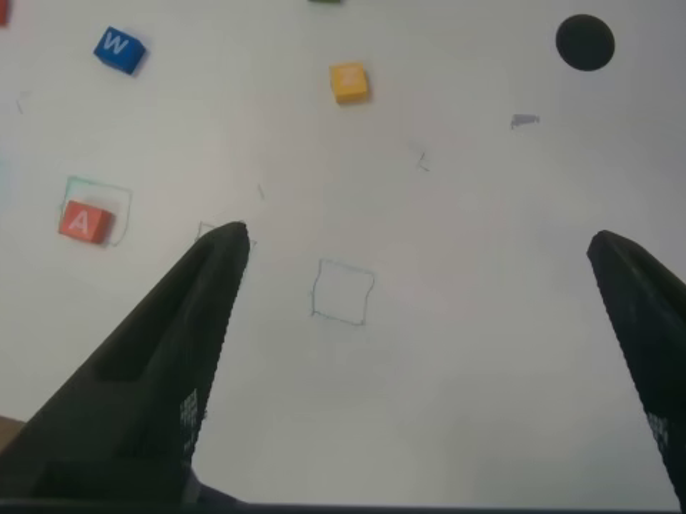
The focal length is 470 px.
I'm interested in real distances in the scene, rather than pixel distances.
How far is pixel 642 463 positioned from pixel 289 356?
32.3 cm

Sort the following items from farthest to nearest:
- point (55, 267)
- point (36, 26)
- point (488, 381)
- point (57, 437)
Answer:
point (36, 26) > point (55, 267) > point (488, 381) > point (57, 437)

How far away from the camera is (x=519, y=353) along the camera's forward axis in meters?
0.398

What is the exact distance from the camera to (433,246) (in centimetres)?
41.3

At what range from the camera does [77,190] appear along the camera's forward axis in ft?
1.407

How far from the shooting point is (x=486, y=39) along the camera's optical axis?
1.429 ft

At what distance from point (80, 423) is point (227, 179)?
36.7 centimetres

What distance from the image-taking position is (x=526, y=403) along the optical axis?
1.286ft

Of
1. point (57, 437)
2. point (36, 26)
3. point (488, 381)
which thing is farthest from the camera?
point (36, 26)

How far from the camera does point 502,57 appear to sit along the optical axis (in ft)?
1.420

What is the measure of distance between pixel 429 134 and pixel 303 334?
0.214 m

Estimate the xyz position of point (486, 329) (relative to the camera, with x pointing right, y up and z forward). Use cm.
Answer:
(12.8, -6.4, 40.2)

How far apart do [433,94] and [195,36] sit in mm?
229

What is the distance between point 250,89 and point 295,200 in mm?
113

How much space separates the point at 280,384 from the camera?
1.319ft

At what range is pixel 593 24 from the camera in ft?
1.424

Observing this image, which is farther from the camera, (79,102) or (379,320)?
(79,102)

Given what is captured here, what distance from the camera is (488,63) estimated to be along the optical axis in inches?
17.03

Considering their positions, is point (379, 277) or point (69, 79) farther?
point (69, 79)

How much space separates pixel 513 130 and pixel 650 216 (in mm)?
151

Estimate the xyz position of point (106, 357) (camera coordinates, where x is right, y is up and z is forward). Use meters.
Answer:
(-0.043, -0.019, 0.089)

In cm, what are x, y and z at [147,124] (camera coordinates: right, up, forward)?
(-17.5, 11.9, 43.5)
